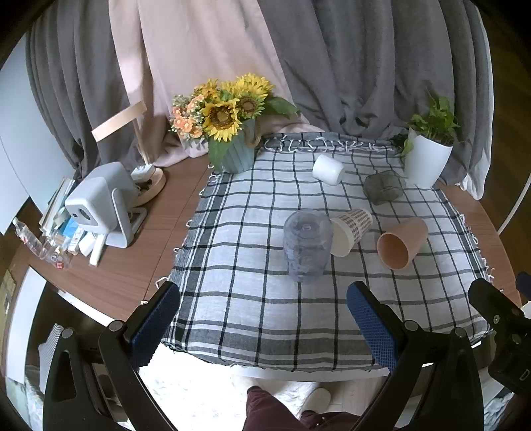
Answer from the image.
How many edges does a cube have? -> A cube has twelve edges.
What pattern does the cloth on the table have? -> Dark checked lines on white
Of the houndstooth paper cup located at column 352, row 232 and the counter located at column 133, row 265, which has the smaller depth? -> the houndstooth paper cup
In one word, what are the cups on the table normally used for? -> Drinking
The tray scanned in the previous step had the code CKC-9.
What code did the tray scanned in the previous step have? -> CKC-9
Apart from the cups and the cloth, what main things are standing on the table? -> Vase of flowers, lamp, white appliance, potted plant
